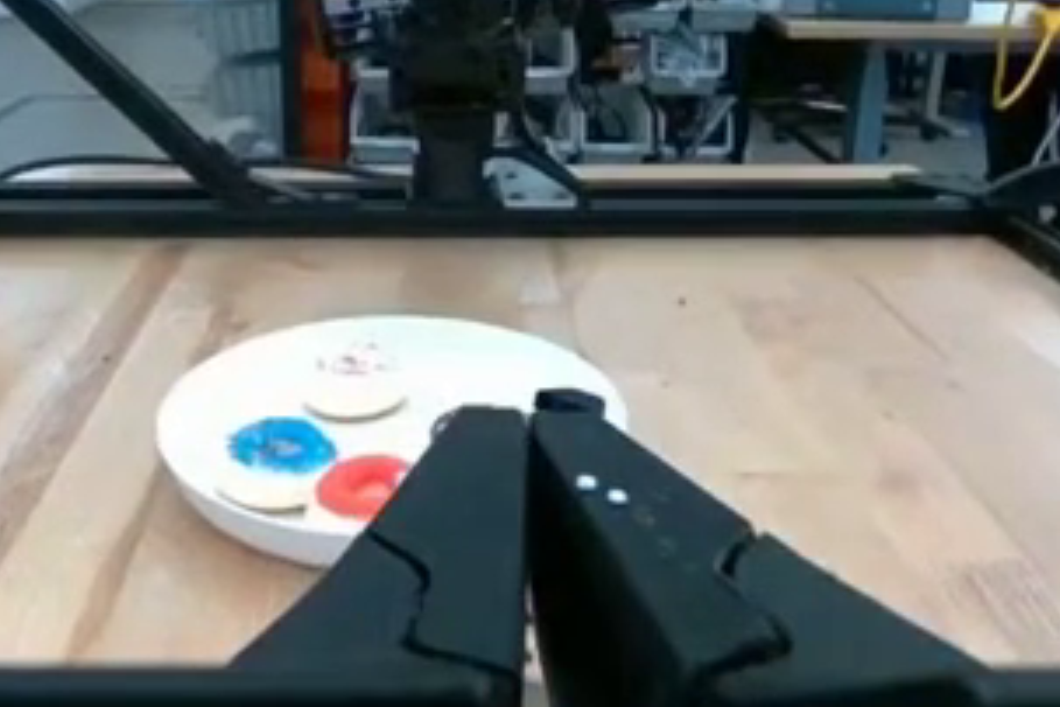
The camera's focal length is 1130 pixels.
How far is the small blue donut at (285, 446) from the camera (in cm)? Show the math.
Physical span: about 4.2 cm
Opposite edges: (229, 446), (334, 446)
Span in the image = 334 - 229 = 105 px
Depth = focal length * physical span / span in the image = 1130 * 4.2 / 105 = 45.2 cm
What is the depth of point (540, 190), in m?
0.78
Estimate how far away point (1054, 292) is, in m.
0.65
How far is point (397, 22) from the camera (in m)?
0.61
